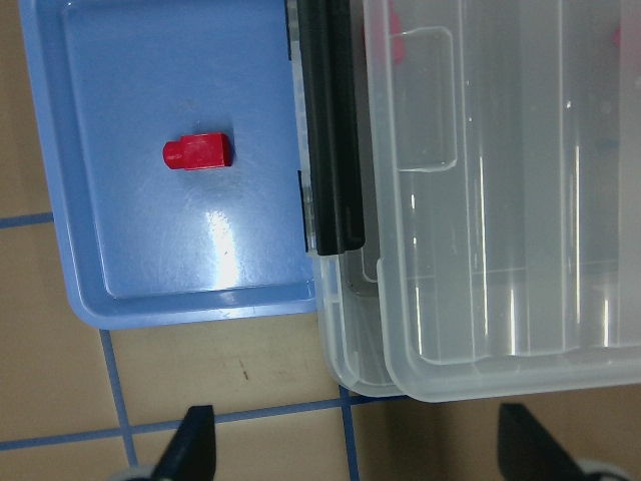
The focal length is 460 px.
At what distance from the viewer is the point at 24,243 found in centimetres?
46.5

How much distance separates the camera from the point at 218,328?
1.588 ft

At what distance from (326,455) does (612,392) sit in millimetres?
323

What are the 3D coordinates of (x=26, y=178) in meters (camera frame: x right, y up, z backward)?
(-0.294, 0.060, -0.455)

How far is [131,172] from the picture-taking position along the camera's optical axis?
0.456 metres

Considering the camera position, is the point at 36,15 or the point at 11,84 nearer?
the point at 36,15

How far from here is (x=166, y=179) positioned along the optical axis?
458mm

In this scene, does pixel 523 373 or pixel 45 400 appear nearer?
pixel 523 373

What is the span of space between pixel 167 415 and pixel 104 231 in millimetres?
207

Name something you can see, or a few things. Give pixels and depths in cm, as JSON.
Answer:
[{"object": "red block", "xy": [198, 151], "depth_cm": 42.8}]

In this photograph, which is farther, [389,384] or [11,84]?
[11,84]

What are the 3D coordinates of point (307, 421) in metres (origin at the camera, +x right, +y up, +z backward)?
(-0.018, -0.197, -0.503)

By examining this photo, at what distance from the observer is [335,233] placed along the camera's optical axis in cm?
29.7

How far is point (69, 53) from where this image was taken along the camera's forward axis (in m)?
0.436

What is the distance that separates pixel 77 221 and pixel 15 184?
0.078 m

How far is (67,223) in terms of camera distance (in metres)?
0.436

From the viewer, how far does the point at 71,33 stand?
1.422ft

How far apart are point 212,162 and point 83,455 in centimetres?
35.4
